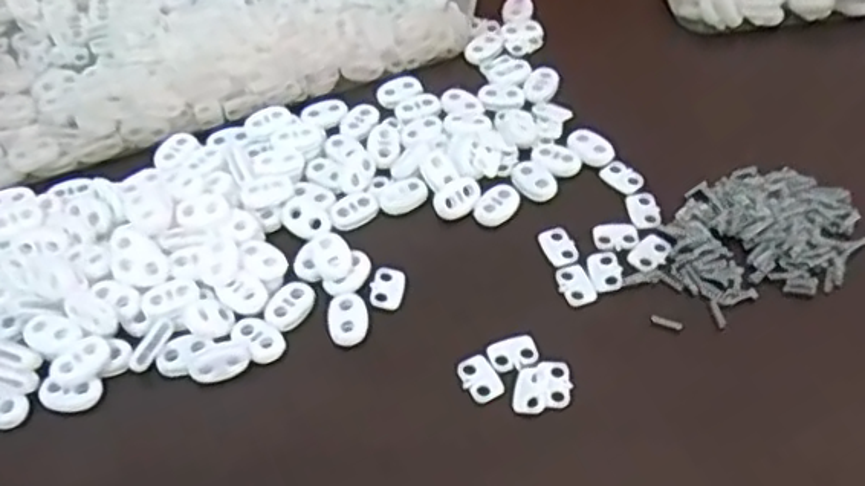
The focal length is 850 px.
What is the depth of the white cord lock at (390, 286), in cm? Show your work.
Edges: (388, 267), (388, 311)
Real size ≈ 1.8 cm
Size in pixels = 311 - 267 = 44 px
Depth = focal length × real size / size in pixels = 850 × 1.8 / 44 = 34.8 cm
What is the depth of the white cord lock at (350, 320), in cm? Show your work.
Edges: (348, 293), (348, 347)
Real size ≈ 2.1 cm
Size in pixels = 347 - 293 = 54 px
Depth = focal length × real size / size in pixels = 850 × 2.1 / 54 = 33.1 cm
